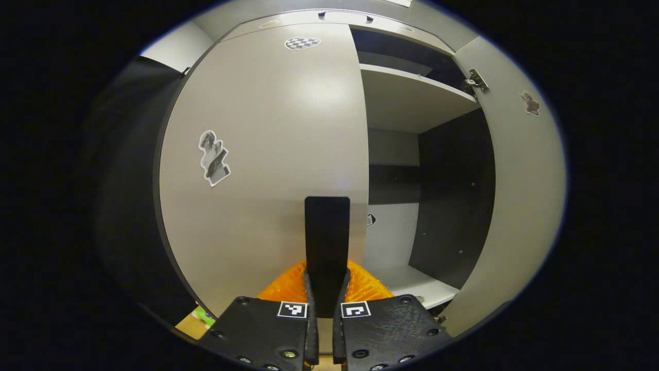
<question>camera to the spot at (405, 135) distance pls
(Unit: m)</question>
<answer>about 0.429 m</answer>
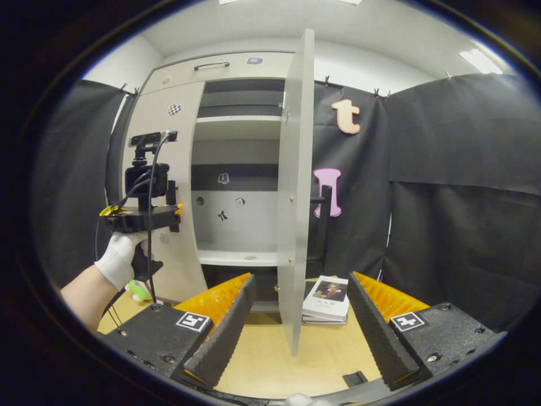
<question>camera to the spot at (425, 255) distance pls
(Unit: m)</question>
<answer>about 0.500 m</answer>
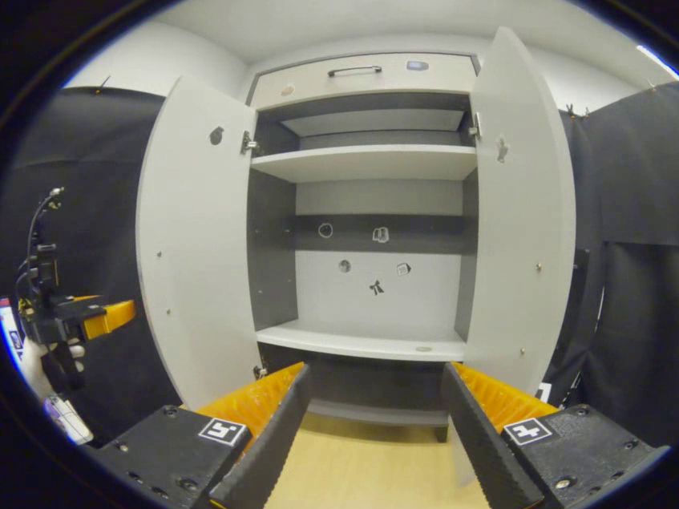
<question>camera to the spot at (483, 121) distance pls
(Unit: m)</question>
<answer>about 0.271 m</answer>
